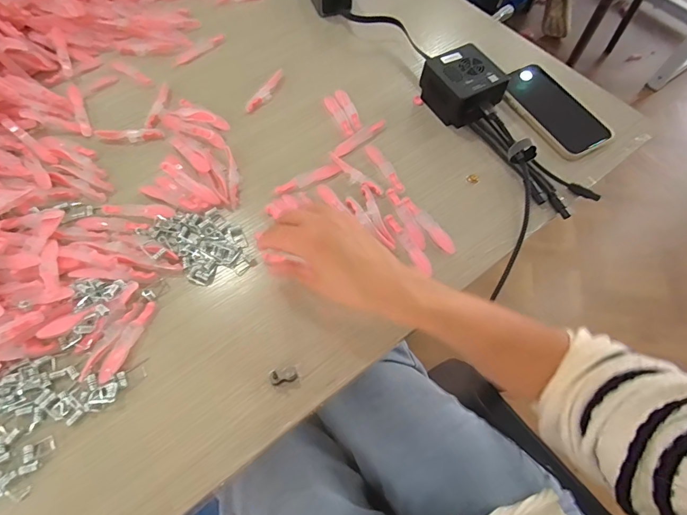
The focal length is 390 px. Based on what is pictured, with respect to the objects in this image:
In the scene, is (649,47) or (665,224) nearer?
(665,224)

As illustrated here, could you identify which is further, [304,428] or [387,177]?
[387,177]

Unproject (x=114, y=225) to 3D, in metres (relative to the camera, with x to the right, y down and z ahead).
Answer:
(-0.242, -0.034, 0.404)

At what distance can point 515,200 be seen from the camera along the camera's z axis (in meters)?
0.44

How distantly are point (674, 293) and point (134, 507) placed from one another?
152.2 cm

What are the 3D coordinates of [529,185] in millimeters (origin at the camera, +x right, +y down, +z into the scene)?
(203, -79, 428)

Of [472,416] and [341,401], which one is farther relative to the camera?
[472,416]

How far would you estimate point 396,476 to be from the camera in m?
0.42

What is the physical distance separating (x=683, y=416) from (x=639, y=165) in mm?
1519

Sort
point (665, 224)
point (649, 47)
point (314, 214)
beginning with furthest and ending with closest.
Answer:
point (649, 47) > point (665, 224) > point (314, 214)

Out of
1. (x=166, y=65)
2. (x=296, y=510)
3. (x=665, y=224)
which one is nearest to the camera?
(x=296, y=510)

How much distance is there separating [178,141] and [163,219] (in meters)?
0.11

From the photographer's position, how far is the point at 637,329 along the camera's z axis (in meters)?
1.11

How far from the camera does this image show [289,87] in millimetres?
500

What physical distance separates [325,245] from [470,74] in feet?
0.99

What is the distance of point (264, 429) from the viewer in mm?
327

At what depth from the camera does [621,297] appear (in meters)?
1.16

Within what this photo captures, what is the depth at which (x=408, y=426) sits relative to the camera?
1.337ft

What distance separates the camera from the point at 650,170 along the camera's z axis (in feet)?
4.66

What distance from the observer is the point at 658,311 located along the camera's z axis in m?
1.17

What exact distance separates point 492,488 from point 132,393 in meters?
0.38

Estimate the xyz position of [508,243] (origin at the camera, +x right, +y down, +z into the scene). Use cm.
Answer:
(17.4, -1.5, 41.2)

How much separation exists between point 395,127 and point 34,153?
42.4cm
